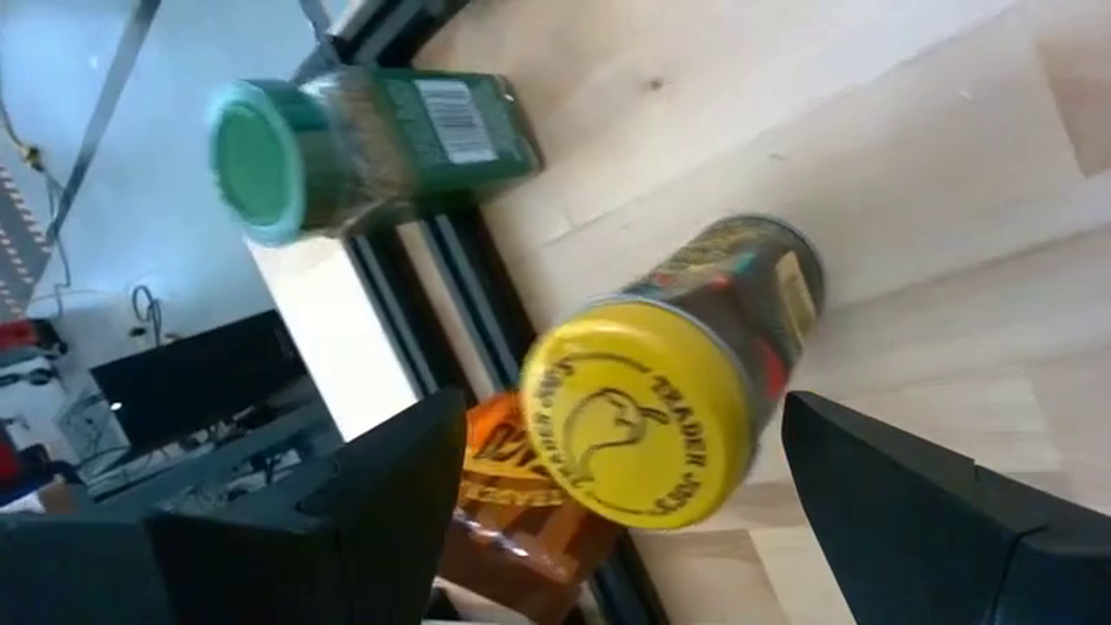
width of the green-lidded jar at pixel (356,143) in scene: 0.045 m
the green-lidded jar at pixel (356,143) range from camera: 0.156 m
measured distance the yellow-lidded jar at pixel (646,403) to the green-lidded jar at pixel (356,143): 0.112 m
